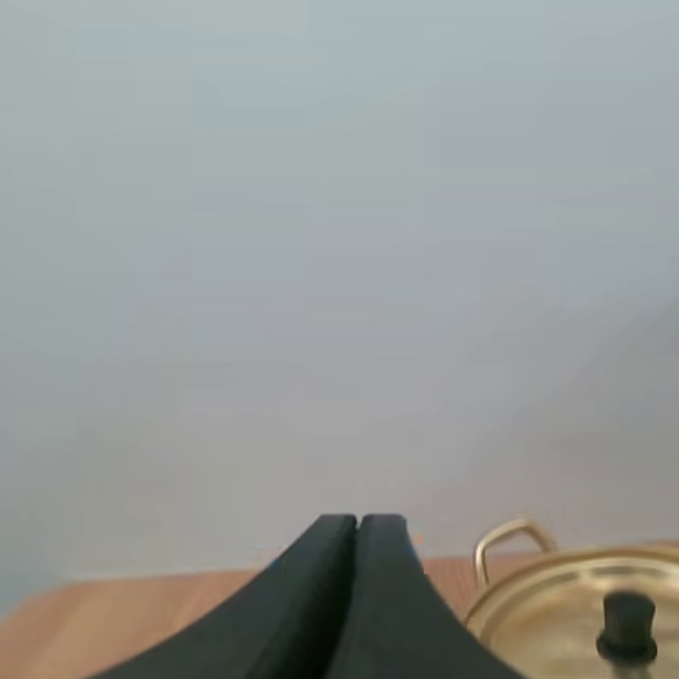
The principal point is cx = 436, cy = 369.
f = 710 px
<question>What is the position of the black knob expressed in the camera frame? Axes: x right, y up, z backward. Answer in millimetres.</question>
<answer>(85, -122, -313)</answer>
